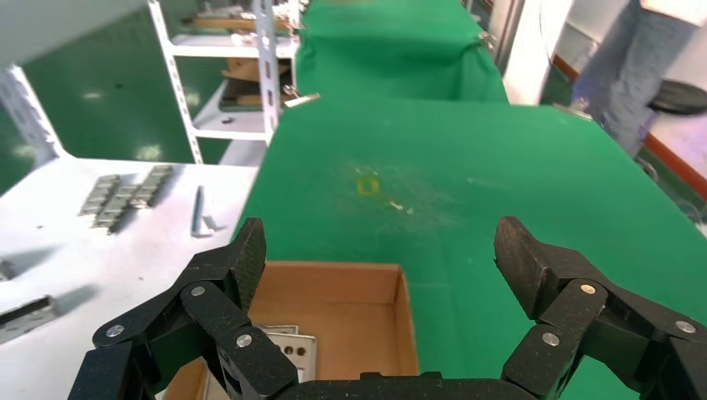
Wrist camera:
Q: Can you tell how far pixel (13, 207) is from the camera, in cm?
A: roughly 61.1 cm
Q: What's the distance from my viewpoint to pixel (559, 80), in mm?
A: roughly 3182 mm
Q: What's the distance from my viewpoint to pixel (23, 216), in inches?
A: roughly 23.6 in
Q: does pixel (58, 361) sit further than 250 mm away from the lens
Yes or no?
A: yes
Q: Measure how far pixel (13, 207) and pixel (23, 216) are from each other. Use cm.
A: roughly 3.4 cm
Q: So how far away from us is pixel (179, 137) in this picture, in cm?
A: roughly 193.6 cm
